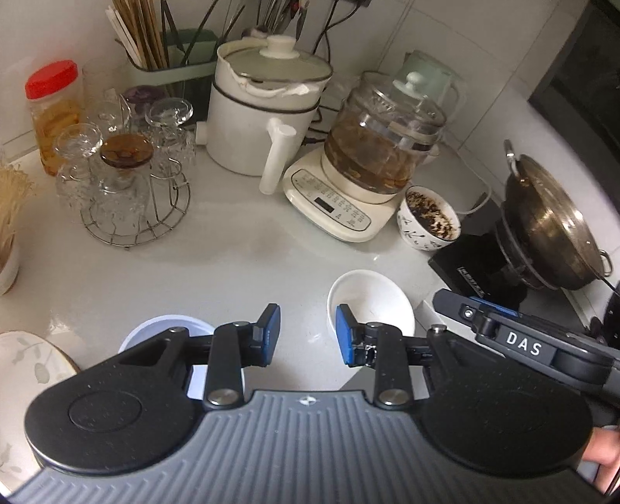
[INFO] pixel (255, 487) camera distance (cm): 3.5
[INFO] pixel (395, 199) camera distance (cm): 50.3
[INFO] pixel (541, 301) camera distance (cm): 56.8
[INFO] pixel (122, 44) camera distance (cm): 29.6
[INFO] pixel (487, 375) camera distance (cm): 6.0
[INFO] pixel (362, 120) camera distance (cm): 37.5
